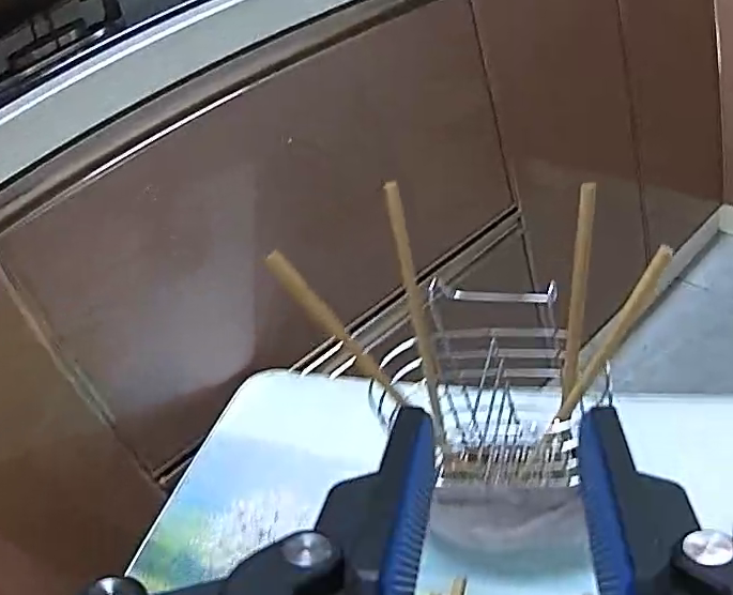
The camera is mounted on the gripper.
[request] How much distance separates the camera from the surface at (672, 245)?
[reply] 1.131 meters
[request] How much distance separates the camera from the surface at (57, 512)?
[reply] 0.587 meters
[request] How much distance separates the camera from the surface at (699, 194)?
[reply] 1.134 meters
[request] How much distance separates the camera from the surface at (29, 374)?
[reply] 0.536 meters
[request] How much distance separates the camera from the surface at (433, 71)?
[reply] 0.686 meters
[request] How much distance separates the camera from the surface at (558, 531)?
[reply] 0.381 meters
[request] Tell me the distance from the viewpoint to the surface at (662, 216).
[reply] 1.073 meters
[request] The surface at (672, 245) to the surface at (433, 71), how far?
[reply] 0.687 meters
